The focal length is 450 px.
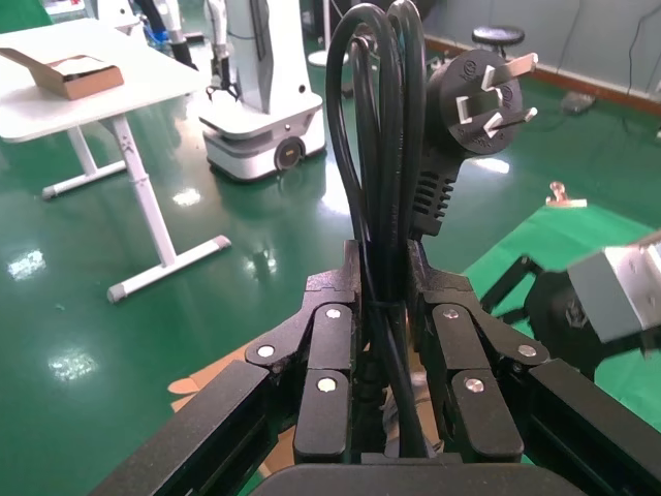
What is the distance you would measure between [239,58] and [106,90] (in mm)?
882

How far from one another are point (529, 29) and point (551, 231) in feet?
9.947

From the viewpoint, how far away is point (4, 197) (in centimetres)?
226.7

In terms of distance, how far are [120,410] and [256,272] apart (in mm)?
662

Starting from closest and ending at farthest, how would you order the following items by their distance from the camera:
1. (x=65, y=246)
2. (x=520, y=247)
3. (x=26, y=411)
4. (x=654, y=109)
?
1. (x=520, y=247)
2. (x=26, y=411)
3. (x=65, y=246)
4. (x=654, y=109)

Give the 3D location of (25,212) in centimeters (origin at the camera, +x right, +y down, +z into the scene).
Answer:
(-141.8, -16.5, 216.9)

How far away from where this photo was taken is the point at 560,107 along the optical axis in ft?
9.057

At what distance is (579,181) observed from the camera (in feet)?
7.082

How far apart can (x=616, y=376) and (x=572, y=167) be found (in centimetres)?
205.5

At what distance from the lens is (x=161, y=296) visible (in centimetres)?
170.5

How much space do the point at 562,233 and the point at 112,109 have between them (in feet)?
3.957

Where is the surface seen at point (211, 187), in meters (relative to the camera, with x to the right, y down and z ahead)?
(-0.582, -0.296, 2.250)

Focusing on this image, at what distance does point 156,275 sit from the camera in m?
1.738

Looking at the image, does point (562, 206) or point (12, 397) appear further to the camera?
point (12, 397)

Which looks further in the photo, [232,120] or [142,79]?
[232,120]

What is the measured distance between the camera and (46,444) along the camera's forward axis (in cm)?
129.3

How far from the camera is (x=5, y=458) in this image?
1271 mm

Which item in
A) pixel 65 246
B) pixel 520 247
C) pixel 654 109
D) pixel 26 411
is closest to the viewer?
pixel 520 247

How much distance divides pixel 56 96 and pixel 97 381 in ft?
2.858

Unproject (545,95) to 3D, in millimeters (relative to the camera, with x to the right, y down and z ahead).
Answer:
(1439, -1018, 2913)

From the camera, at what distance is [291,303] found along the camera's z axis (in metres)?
1.649

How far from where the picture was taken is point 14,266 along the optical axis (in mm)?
1880

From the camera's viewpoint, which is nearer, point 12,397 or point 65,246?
point 12,397
